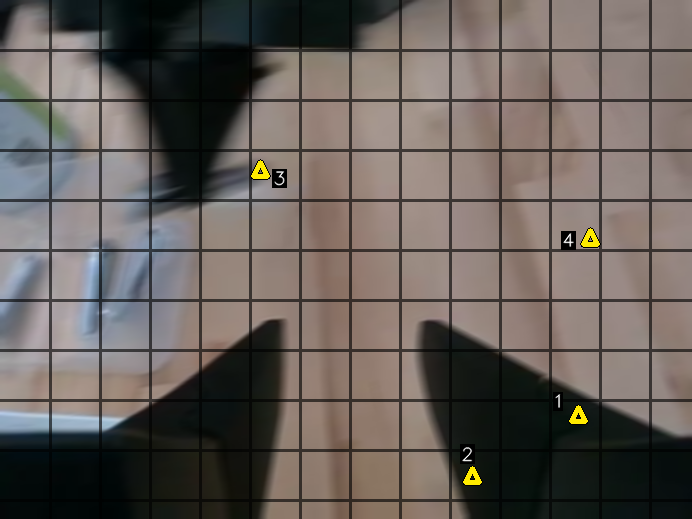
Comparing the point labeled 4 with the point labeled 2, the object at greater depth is the point labeled 4.
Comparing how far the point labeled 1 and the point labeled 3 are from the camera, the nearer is the point labeled 1.
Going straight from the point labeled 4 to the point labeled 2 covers 0.249 m.
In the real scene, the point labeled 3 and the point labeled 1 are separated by 0.336 m, point to point.
